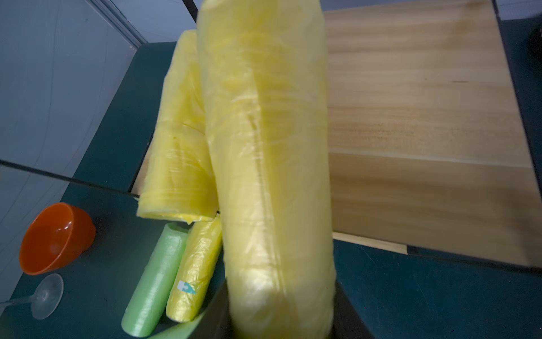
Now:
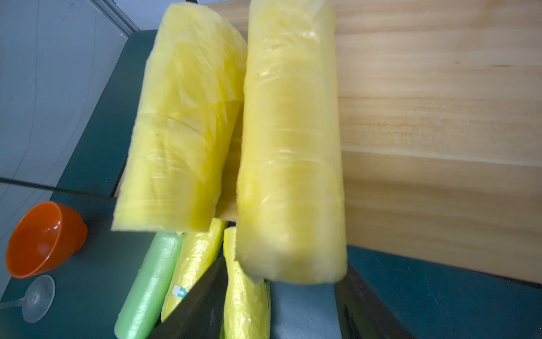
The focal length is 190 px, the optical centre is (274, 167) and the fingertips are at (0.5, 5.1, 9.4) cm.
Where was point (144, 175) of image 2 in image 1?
[164, 169]
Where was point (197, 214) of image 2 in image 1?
[205, 201]
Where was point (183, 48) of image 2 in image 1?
[195, 67]
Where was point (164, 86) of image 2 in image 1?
[179, 99]
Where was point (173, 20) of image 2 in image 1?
[187, 44]
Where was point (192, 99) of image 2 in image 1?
[202, 109]
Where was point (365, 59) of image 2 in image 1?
[349, 74]
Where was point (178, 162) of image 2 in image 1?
[191, 159]
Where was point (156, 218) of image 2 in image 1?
[173, 203]
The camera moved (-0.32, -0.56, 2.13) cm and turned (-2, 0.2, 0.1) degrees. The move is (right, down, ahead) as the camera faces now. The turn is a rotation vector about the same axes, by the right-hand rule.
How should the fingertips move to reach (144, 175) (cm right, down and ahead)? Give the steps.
In image 1: (164, 169)
Lens distortion: small
With the camera's turn undone = (164, 169) rotated by (2, -0.2, -0.1) degrees = (163, 163)
Shift in x = 163 - 144 = 19 px
Pixels from centre = 163 - 274 = -111 px
Depth = (focal length × move right - pixels from centre × move ahead) / shift = (190 × (-0.32) - (-111) × 2.13) / 19 = (-60.8 - (-236.43)) / 19 = 175.63 / 19 = 9.2 cm
Right of the camera = (x - centre x) × depth / focal length = (144 - 274) × 9.2 / 190 = -6.3 cm
Down from the camera = (y - centre y) × depth / focal length = (175 - 167) × 9.2 / 190 = 0.4 cm
Offset = (right, down, depth) - fingertips = (-6.3, 0.4, 9.2) - (0.5, 5.1, 9.4) = (-6.8, -4.7, -0.2) cm
If I closed now, would that point be between the fingertips? no
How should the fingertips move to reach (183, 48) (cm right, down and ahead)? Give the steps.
In image 1: (195, 67)
Lens distortion: small, but non-square pixels can throw off triangulation
Depth ≈ 11.4 cm
Right of the camera ≈ -5.5 cm
Down from the camera ≈ -6.7 cm
Offset = (right, down, depth) - fingertips = (-5.5, -6.7, 11.4) - (0.5, 5.1, 9.4) = (-6.0, -11.8, 2.0) cm
If I closed now, would that point be between the fingertips? no
